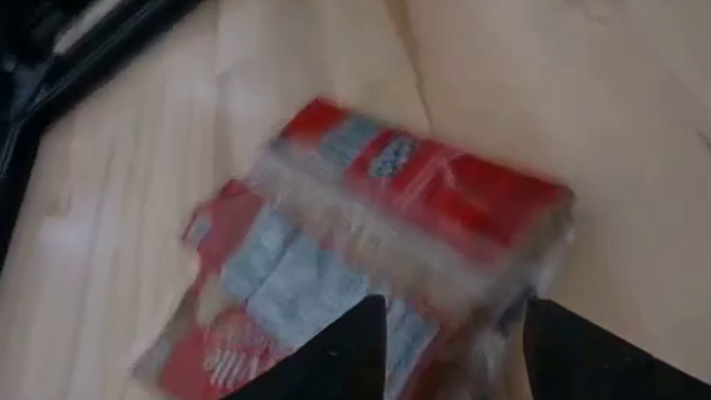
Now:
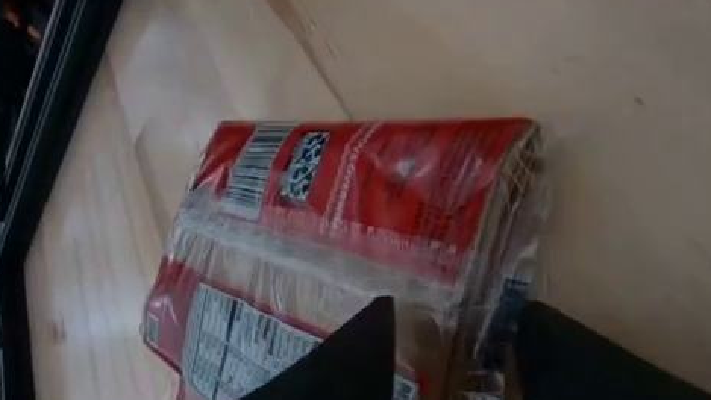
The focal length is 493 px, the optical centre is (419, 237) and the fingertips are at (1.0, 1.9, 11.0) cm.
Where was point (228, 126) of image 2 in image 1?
[324, 103]
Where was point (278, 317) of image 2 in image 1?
[336, 251]
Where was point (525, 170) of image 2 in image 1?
[561, 217]
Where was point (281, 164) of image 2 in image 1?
[371, 150]
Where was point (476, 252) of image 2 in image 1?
[513, 257]
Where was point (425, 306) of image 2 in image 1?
[464, 280]
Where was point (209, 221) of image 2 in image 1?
[289, 165]
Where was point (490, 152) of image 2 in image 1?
[540, 200]
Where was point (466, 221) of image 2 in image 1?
[512, 235]
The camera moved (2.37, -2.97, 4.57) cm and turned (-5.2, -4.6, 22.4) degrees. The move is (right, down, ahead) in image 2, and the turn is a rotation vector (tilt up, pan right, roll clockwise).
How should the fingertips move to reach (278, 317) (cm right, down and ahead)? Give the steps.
Match in image 1: (336, 251)
Lens distortion: small
With the camera's turn undone = (336, 251) rotated by (5.2, 4.6, -22.4) degrees = (378, 230)
Disparity in x = 378 − 278 = 100 px
Pixels from centre = 378 − 419 = -41 px
Depth = (focal length × move right − pixels from centre × move ahead) ÷ disparity = (493 × 2.37 − (-41) × 4.57) ÷ 100 = (1168.41 − (-187.37)) ÷ 100 = 1355.78 ÷ 100 = 13.6 cm
Right of the camera = (x − centre x) × depth ÷ focal length = (278 − 419) × 13.6 ÷ 493 = -3.9 cm
Down from the camera = (y − centre y) × depth ÷ focal length = (317 − 237) × 13.6 ÷ 493 = 2.2 cm
From the fingertips = (right, down, depth) − fingertips = (-3.9, 2.2, 13.6) − (1.0, 1.9, 11.0) = (-4.9, 0.3, 2.6) cm
Between the fingers? no
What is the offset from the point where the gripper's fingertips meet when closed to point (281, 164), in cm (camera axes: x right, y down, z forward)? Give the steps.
Match in image 1: (371, 150)
Lens distortion: small
With the camera's turn undone = (371, 150) rotated by (5.2, 4.6, -22.4) degrees = (371, 123)
Disparity in x = 371 − 281 = 90 px
Pixels from centre = 371 − 419 = -48 px
Depth = (focal length × move right − pixels from centre × move ahead) ÷ disparity = (493 × 2.37 − (-48) × 4.57) ÷ 90 = (1168.41 − (-219.36)) ÷ 90 = 1387.77 ÷ 90 = 15.4 cm
Right of the camera = (x − centre x) × depth ÷ focal length = (281 − 419) × 15.4 ÷ 493 = -4.3 cm
Down from the camera = (y − centre y) × depth ÷ focal length = (164 − 237) × 15.4 ÷ 493 = -2.3 cm
From the fingertips = (right, down, depth) − fingertips = (-4.3, -2.3, 15.4) − (1.0, 1.9, 11.0) = (-5.3, -4.2, 4.4) cm
Between the fingers? no
